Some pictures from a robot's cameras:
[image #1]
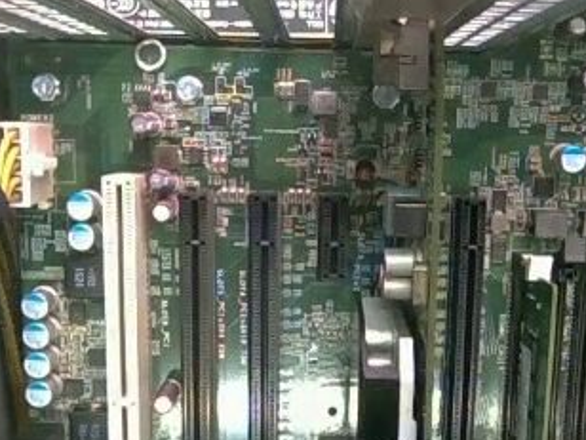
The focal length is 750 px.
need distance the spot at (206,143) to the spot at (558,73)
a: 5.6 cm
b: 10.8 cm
b
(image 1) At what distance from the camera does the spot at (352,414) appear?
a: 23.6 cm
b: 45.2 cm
a
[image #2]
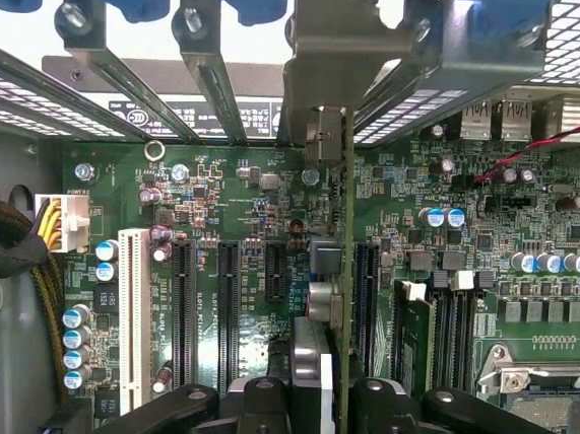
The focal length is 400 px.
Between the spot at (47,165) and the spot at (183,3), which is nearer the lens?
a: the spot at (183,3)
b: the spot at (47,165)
a
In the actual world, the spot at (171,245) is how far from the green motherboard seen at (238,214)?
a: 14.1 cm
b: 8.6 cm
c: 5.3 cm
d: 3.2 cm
d
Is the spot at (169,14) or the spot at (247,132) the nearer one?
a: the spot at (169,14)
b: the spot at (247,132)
a
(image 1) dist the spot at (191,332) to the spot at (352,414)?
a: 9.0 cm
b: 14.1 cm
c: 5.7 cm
c
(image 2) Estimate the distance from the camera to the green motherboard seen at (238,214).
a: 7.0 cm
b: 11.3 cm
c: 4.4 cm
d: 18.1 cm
d
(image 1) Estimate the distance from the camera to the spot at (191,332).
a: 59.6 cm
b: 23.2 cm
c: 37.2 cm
b
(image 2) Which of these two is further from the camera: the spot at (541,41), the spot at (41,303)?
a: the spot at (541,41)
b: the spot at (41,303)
b
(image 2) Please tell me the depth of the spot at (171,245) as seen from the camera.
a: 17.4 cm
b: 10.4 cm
a
